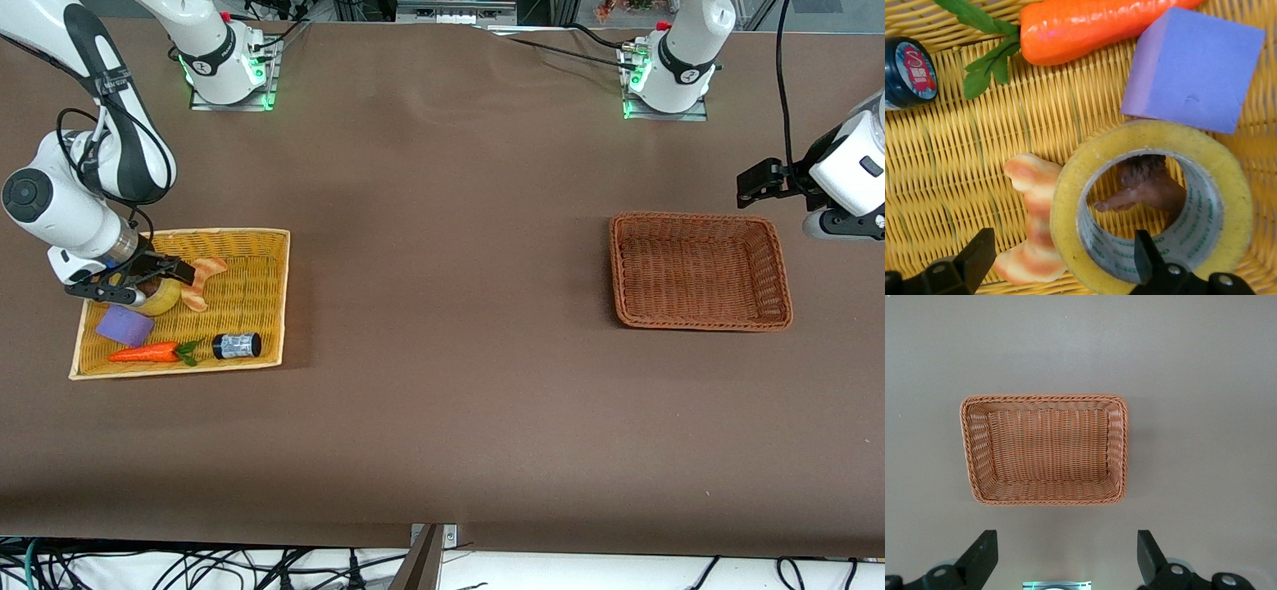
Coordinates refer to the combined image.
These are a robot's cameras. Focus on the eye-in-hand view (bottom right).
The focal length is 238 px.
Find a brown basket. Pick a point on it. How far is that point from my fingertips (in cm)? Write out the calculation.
Where the fingertips would meet: pixel (1068, 535), depth ≈ 16.4 cm
Brown basket: pixel (1045, 403), depth ≈ 49.7 cm
Ahead = object depth - fingertip depth = 49.7 - 16.4 = 33.3 cm
Right of the fingertips ≈ -6.9 cm
Down from the fingertips ≈ -14.9 cm
Total distance = √(ahead² + right² + down²) = √(33.3² + (-6.9)² + (-14.9)²) = 37.1 cm
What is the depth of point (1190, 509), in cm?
60.9
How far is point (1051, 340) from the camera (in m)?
0.503
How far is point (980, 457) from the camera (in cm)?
52.8
